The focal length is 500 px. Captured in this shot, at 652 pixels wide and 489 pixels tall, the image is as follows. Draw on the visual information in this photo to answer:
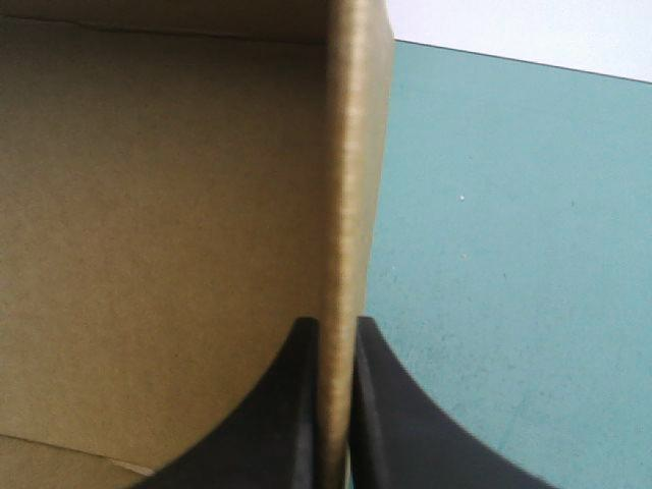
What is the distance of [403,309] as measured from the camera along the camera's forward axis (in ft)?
1.279

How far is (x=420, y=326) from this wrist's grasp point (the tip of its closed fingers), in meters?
0.276

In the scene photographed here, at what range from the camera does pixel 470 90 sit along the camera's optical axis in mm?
473

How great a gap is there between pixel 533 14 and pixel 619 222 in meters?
0.230

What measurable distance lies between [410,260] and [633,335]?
0.171 meters

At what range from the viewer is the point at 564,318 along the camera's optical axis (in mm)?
384

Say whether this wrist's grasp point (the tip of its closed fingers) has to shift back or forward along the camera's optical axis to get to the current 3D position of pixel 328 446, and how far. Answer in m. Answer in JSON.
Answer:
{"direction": "back", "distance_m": 0.029}

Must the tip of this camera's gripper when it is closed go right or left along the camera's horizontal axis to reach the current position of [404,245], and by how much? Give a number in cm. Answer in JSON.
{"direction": "right", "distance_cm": 6.4}

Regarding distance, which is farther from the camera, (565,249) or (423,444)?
(565,249)

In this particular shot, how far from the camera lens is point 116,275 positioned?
0.634 feet

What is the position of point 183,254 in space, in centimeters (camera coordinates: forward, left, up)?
(18.8, 5.3, -1.2)

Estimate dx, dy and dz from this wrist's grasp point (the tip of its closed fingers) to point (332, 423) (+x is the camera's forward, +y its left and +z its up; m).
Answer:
(-0.030, 0.000, -0.005)

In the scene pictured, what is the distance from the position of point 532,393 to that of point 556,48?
0.326 metres

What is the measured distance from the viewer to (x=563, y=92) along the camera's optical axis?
1.536 ft

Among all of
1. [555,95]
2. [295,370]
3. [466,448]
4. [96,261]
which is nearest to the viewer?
[466,448]

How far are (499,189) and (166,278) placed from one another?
0.320 m

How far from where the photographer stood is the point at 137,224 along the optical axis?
0.189m

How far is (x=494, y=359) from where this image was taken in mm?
373

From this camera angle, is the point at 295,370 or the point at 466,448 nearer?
the point at 466,448

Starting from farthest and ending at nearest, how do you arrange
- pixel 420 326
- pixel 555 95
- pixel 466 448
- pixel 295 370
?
pixel 555 95
pixel 420 326
pixel 295 370
pixel 466 448

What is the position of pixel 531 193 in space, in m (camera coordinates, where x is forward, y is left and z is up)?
(0.427, -0.174, 0.023)

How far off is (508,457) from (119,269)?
294 millimetres

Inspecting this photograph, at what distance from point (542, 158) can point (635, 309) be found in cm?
14.1

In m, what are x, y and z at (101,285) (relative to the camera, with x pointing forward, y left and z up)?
(0.195, 0.086, -0.025)

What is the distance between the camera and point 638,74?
1.557 ft

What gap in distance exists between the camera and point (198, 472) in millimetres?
62

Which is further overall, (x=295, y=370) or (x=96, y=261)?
(x=96, y=261)
